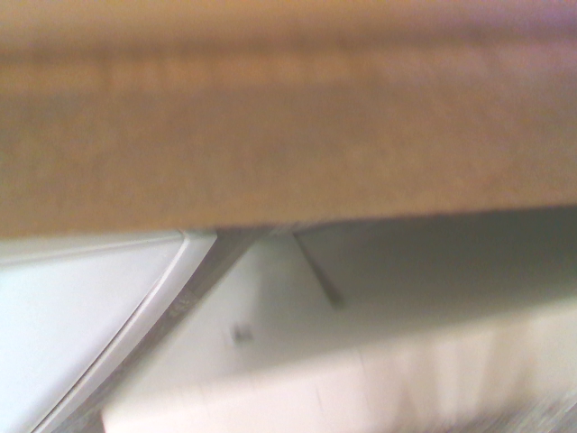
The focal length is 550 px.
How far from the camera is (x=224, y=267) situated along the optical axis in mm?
899

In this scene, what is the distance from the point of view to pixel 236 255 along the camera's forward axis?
35.32 inches

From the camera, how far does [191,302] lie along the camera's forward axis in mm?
903

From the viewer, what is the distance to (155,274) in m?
0.58

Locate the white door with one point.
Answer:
[81, 306]

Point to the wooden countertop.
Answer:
[288,108]
